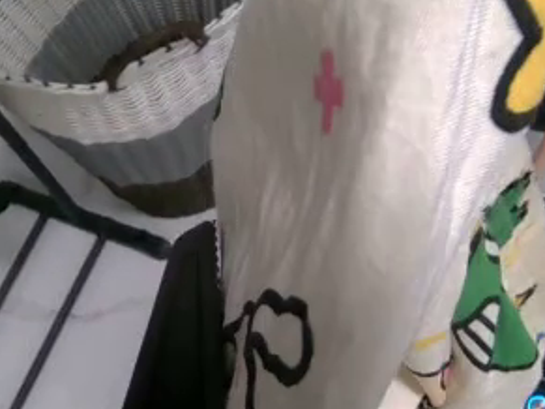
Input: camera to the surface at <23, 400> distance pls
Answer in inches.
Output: 40.9 in
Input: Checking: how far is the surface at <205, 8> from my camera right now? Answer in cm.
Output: 113.8 cm
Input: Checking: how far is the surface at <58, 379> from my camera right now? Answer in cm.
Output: 106.2 cm
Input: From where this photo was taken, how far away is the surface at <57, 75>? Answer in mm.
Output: 1064 mm
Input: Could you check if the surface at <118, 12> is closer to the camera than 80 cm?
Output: no
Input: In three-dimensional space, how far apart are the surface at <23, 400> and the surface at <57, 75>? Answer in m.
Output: 0.596 m
